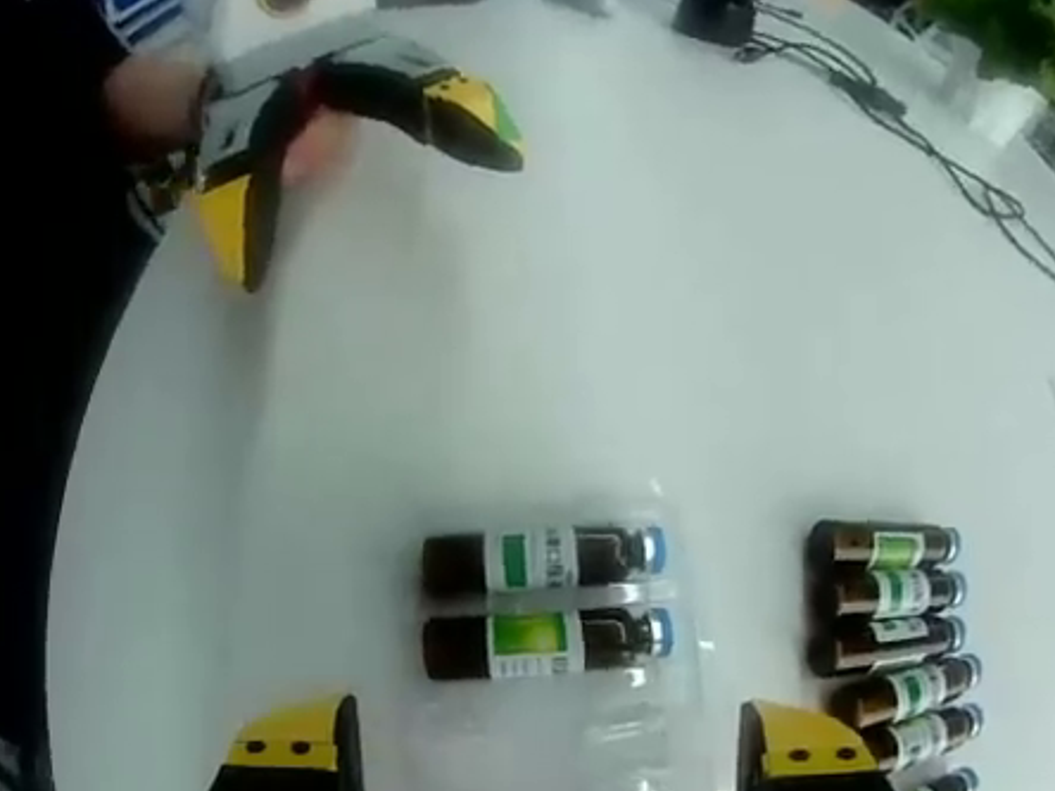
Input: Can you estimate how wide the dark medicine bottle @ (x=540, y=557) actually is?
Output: 0.017 m
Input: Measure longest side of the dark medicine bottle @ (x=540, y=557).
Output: 0.072 m
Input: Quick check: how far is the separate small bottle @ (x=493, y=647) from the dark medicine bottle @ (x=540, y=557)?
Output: 0.029 m
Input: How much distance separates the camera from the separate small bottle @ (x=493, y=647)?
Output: 0.130 m
